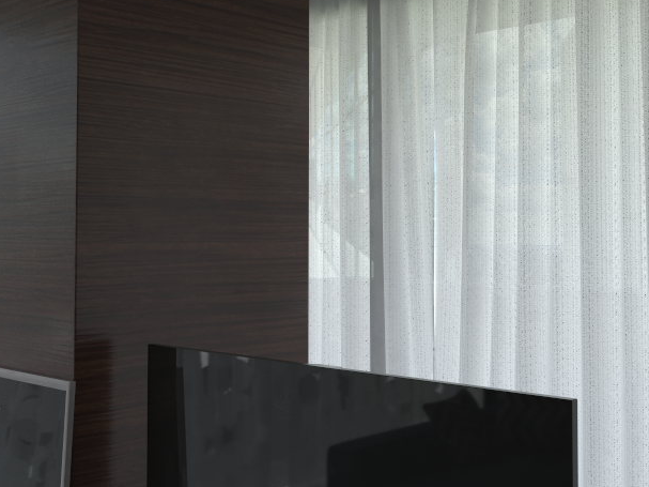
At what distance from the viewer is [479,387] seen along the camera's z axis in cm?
170

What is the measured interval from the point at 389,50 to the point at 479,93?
1.58 feet

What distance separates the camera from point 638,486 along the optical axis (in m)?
2.93

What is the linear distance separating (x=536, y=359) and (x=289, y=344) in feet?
2.90

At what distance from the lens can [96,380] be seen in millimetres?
2456

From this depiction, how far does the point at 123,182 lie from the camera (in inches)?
98.4

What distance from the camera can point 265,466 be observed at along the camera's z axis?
6.98ft

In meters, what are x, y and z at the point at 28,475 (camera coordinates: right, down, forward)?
(-0.76, 0.60, 2.53)

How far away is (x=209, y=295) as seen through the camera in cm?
270

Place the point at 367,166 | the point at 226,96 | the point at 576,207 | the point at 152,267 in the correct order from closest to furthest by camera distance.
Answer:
the point at 152,267 → the point at 226,96 → the point at 576,207 → the point at 367,166

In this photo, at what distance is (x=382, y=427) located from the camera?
188cm

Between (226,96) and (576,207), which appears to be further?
(576,207)

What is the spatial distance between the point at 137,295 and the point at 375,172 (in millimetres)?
1431

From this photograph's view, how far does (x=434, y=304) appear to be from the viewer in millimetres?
3510

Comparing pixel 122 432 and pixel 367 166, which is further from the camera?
pixel 367 166

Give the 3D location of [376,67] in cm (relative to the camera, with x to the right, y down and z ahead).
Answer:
(21, -70, 372)

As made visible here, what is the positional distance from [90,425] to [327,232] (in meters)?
1.66

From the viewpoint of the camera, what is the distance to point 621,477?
3006 mm

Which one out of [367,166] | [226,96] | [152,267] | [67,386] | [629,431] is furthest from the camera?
[367,166]

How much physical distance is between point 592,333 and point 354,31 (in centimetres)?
158

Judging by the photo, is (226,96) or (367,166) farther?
(367,166)

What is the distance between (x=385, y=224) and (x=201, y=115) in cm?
115

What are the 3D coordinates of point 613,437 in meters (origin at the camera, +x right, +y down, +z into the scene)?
(0.93, 0.63, 3.02)
